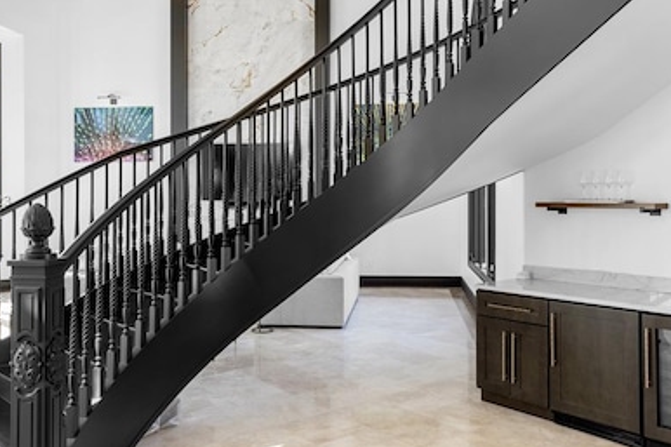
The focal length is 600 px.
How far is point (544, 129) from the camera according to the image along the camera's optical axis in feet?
13.1

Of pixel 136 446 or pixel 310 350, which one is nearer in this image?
pixel 136 446

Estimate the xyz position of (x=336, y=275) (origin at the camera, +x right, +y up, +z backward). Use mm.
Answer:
(13, -603, -7032)

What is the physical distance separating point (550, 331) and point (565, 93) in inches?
64.2

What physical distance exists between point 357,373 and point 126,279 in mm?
2495

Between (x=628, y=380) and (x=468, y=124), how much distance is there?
1.89 metres

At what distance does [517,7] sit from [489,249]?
418 cm

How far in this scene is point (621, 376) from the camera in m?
3.75

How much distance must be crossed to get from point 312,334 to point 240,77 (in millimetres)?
4832

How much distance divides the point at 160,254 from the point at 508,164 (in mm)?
2635

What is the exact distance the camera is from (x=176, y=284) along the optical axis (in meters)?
3.92

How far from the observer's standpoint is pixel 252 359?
5.74m

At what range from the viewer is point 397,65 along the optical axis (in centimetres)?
362

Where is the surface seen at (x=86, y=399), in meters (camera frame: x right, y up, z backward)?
(-1.33, -0.93, -3.26)

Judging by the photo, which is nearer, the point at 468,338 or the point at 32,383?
the point at 32,383

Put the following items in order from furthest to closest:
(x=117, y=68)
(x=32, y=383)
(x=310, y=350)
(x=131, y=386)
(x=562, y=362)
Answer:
(x=117, y=68) > (x=310, y=350) > (x=562, y=362) > (x=131, y=386) > (x=32, y=383)

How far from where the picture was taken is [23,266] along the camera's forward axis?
2716mm

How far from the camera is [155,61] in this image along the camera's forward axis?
9.87m

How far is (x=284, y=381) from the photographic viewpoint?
5.04m

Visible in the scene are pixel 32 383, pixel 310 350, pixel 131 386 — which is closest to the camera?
pixel 32 383

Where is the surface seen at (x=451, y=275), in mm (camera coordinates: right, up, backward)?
(1905, -850, -9886)

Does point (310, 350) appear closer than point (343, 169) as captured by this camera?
No

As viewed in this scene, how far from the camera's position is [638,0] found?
2814mm
